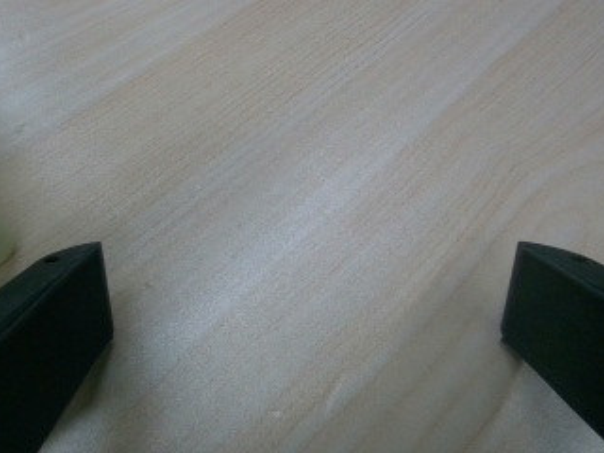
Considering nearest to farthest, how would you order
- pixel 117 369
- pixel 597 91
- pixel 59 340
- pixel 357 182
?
pixel 59 340 → pixel 117 369 → pixel 357 182 → pixel 597 91

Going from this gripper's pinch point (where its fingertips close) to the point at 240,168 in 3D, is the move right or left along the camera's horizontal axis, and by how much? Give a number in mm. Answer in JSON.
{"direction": "left", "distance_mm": 19}

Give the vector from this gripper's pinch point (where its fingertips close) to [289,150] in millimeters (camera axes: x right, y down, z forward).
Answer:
(-5, -30, 7)

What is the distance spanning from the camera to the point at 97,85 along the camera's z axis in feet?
0.419

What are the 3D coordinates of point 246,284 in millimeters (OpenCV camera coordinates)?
(-14, 14, 101)

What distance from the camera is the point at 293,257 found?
0.105m

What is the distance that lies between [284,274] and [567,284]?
58mm

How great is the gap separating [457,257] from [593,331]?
1.52 inches

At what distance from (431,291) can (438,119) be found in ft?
0.187

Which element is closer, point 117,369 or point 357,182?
point 117,369

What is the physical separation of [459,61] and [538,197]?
0.055m

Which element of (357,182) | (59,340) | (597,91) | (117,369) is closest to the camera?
(59,340)

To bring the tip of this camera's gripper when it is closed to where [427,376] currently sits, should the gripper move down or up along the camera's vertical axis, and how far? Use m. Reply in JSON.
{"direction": "down", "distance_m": 0.026}

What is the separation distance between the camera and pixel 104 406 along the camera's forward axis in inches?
3.37

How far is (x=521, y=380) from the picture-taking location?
0.096 meters

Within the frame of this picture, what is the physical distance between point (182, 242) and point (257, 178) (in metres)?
0.028

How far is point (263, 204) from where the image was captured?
11.2 cm

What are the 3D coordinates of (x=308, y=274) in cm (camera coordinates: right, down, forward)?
(0.1, 1.2, 10.3)

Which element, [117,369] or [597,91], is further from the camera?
[597,91]

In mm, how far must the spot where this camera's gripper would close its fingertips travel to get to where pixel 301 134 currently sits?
36

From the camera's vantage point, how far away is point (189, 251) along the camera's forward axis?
10.4 centimetres

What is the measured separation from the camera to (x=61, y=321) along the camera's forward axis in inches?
2.40

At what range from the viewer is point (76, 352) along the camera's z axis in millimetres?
65

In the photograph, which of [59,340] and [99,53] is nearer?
[59,340]

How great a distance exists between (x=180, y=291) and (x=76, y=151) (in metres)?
0.055

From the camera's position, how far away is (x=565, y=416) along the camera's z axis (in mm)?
93

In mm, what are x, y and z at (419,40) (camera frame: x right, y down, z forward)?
(41, -66, 147)
